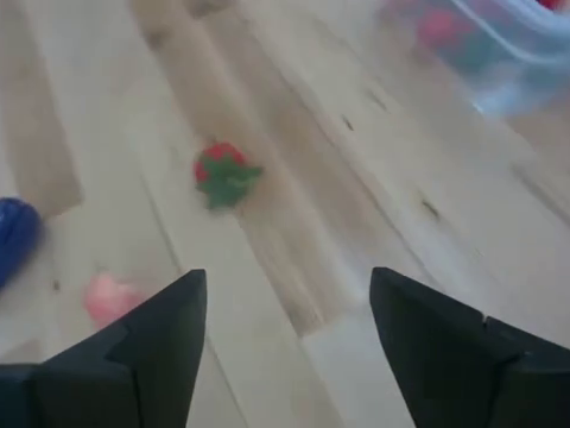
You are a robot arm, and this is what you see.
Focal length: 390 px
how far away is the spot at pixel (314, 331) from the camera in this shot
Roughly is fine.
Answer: 21 centimetres.
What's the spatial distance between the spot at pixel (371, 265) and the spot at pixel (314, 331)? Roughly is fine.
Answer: 5 centimetres.
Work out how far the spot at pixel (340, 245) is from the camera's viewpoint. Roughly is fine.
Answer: 23 centimetres.
